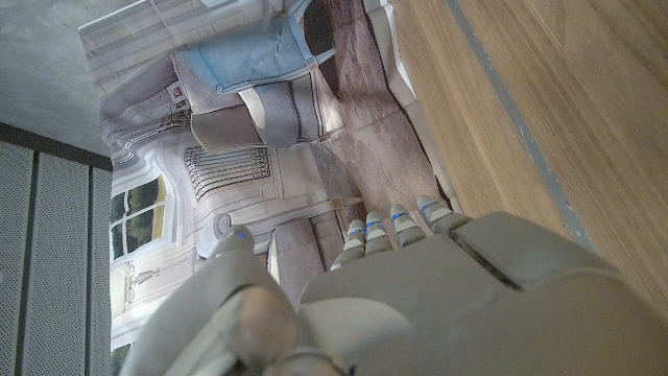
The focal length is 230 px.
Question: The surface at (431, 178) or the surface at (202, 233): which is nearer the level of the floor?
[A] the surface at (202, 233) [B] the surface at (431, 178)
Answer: B

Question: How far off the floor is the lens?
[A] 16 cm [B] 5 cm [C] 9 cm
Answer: A

